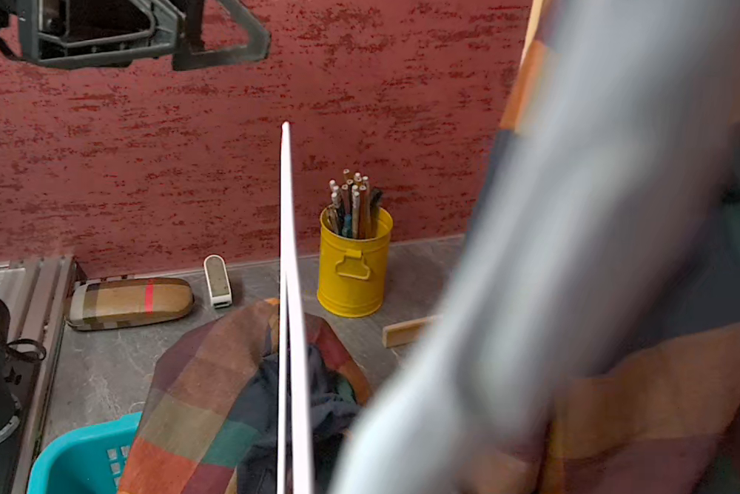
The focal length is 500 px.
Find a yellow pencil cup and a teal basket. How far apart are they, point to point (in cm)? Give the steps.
Yellow pencil cup: pixel (354, 260), depth ~ 60.8 cm
Teal basket: pixel (78, 469), depth ~ 39.3 cm
Gap across the image ~ 29.5 cm
Depth gap = 60.8 - 39.3 = 21.5 cm
Distance = sqrt(gap across the image**2 + depth gap**2) = sqrt(29.5**2 + 21.5**2) = 36.5 cm
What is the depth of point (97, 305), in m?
0.630
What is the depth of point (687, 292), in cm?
25.9
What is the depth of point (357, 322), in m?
0.659
